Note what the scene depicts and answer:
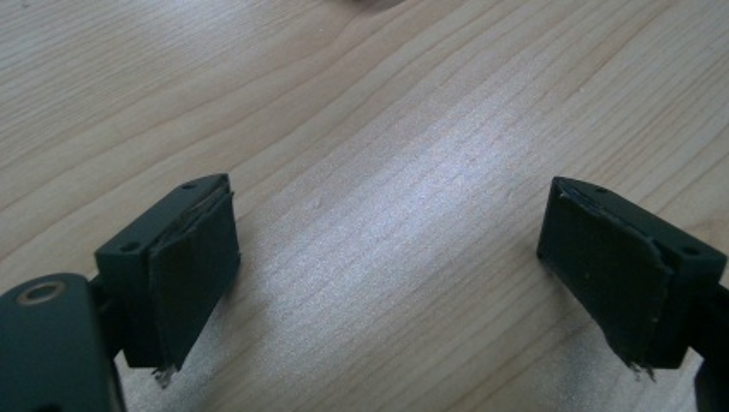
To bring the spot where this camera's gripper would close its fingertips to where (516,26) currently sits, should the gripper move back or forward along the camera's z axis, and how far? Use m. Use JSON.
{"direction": "forward", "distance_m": 0.027}

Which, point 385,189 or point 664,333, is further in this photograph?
point 385,189

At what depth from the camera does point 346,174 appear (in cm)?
11.2

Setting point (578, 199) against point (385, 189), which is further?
point (385, 189)

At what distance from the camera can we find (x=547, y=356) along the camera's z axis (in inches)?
3.62

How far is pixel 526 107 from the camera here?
0.124m

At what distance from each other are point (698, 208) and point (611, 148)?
29 millimetres

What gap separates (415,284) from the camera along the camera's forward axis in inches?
3.89

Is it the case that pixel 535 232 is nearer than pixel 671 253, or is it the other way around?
pixel 671 253

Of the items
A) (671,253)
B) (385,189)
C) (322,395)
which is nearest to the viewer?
(671,253)

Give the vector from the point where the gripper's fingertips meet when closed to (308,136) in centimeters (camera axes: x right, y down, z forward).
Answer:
(-2.7, -2.4, 0.5)

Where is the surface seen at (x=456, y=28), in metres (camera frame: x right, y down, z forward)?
(0.034, -0.066, 0.138)

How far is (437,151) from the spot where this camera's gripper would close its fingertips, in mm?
23

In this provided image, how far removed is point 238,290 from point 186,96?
0.068 meters

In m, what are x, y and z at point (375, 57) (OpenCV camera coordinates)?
(0.004, -0.052, 0.131)

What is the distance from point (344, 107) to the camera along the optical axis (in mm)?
122

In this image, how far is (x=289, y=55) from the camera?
0.130 meters

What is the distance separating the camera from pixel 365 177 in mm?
111

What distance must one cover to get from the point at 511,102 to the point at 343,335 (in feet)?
0.302

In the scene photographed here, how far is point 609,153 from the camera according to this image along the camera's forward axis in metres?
0.117

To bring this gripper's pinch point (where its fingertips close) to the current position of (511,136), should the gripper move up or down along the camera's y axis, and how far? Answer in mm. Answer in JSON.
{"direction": "up", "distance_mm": 24}

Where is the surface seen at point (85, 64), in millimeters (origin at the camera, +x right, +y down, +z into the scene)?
(-96, -49, 127)

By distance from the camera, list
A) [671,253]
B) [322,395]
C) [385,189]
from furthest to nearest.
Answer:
[385,189] > [322,395] > [671,253]

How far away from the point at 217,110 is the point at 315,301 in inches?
2.75

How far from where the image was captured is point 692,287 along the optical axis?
0.060 m

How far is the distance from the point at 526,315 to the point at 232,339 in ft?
0.246

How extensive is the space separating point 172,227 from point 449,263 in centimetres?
6.8
